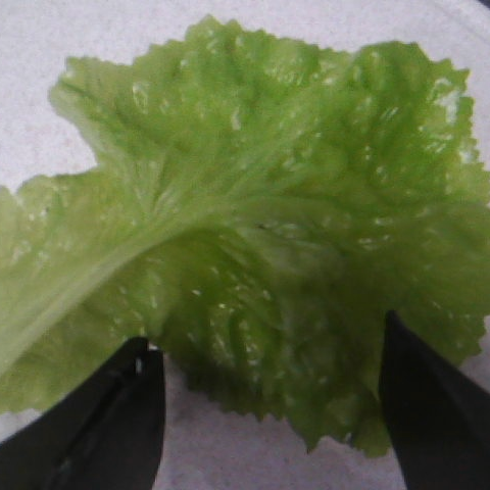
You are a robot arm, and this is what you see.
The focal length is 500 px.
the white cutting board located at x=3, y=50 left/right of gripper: Left
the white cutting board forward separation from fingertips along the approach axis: 2 inches
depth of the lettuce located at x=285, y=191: 5 inches
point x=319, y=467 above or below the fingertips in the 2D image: Below
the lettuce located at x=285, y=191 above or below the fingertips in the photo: Above
